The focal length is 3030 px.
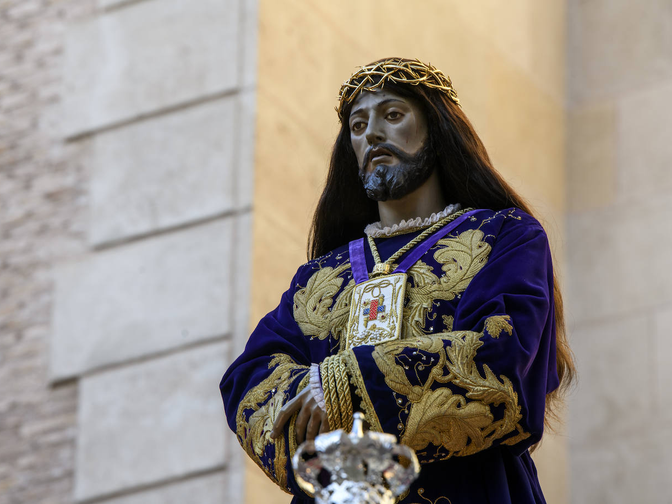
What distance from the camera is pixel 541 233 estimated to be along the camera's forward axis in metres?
7.65

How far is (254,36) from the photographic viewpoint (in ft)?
52.4

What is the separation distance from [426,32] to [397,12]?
0.43 metres

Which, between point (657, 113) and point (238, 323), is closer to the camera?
point (238, 323)

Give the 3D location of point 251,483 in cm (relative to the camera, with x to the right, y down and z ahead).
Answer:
(-40, 111, 1445)

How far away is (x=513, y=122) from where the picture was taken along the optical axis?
19818 millimetres

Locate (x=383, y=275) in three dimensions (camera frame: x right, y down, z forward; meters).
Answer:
(0.12, 0.06, 7.75)

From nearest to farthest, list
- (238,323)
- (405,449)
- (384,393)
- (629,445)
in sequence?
(405,449)
(384,393)
(238,323)
(629,445)

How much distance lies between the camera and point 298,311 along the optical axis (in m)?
7.98

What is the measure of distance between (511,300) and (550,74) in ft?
44.4

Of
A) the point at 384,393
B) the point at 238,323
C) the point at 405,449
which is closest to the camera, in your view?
the point at 405,449

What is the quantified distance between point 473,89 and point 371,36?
5.43ft

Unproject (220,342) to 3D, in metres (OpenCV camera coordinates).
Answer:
(-0.58, 0.46, 15.24)

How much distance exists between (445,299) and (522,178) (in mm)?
12028

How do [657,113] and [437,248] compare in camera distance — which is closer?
[437,248]

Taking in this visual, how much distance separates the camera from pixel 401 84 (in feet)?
26.9

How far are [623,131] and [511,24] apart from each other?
3.45ft

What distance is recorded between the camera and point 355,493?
222 inches

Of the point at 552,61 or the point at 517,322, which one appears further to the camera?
the point at 552,61

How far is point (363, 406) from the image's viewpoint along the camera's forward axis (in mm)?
6922

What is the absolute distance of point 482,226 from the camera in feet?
25.6

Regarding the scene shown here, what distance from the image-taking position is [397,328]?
745 cm

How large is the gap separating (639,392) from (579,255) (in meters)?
1.51
